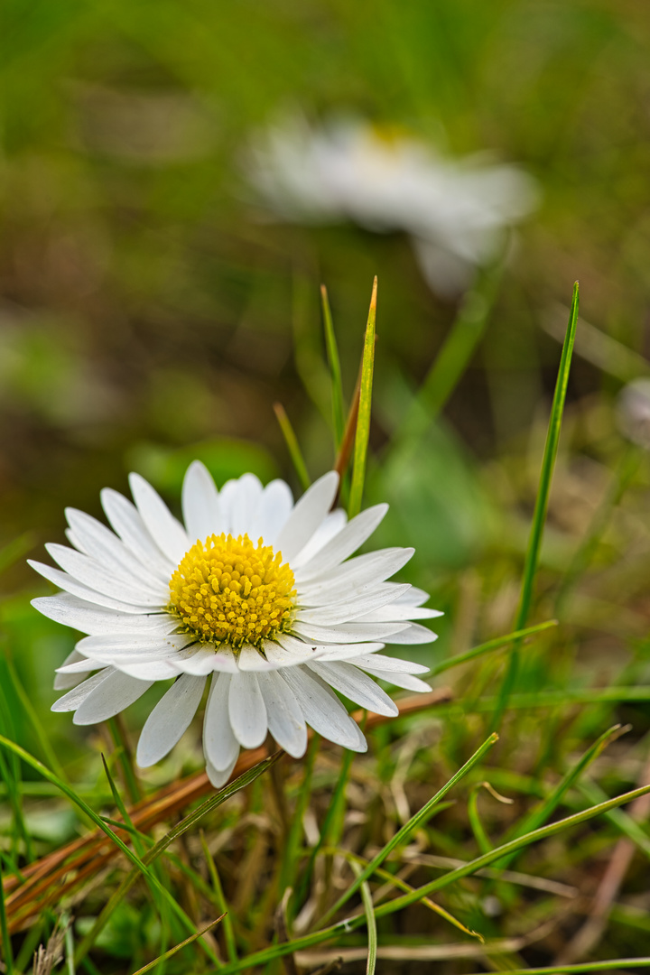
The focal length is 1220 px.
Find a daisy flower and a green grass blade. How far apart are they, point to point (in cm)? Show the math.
Daisy flower: pixel (232, 617), depth ≈ 7.4 cm
Green grass blade: pixel (542, 504), depth ≈ 7.9 cm
Gap across the image ≈ 2.1 cm
Depth gap = 7.9 - 7.4 = 0.5 cm
Straight-line distance = sqrt(gap across the image^2 + depth gap^2) = sqrt(2.1^2 + 0.5^2) = 2.2 cm
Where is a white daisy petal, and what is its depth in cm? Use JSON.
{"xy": [99, 617], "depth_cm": 7.4}
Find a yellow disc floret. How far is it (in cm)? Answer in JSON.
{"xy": [233, 591], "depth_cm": 7.5}
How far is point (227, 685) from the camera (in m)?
0.071
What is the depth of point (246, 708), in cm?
6.9
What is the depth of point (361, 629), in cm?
7.3
